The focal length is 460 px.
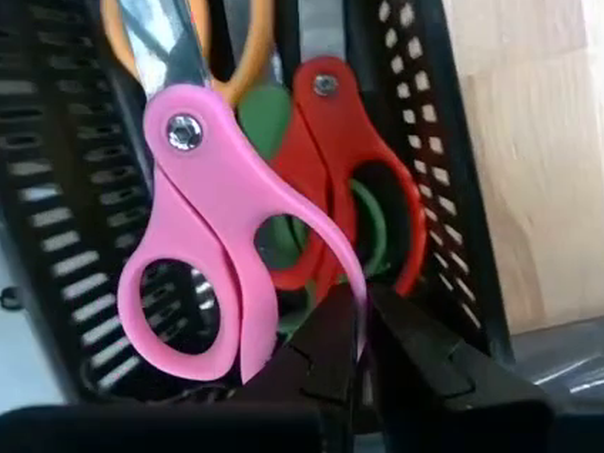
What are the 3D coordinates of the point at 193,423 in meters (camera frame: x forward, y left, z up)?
(0.035, 0.008, -0.015)

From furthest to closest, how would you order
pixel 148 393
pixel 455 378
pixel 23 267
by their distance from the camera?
pixel 148 393
pixel 23 267
pixel 455 378

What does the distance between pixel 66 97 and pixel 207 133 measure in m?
0.07

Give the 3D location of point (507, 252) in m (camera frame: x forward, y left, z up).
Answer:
(0.144, -0.065, -0.008)

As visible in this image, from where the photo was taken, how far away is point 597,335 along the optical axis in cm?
13.9

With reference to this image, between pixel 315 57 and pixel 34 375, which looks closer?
pixel 315 57

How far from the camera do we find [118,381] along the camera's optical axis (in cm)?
12.8

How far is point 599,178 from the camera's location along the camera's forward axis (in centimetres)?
13.2

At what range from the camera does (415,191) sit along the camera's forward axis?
12.6cm

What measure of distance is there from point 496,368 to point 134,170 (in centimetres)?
12.4

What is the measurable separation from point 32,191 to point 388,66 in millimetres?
99

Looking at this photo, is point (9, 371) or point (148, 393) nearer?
point (148, 393)

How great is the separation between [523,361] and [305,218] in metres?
0.10

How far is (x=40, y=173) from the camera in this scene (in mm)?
123

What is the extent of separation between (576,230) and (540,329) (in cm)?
3.4

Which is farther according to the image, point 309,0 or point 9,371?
point 9,371

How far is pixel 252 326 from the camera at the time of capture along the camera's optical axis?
0.348ft

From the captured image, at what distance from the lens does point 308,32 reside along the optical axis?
0.413ft

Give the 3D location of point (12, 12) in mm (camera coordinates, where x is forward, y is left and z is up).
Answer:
(123, 75, 55)

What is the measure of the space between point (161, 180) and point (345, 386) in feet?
0.18

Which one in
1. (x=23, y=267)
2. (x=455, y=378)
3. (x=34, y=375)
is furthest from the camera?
(x=34, y=375)

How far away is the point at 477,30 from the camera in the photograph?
13.1 centimetres

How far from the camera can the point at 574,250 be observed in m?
0.14
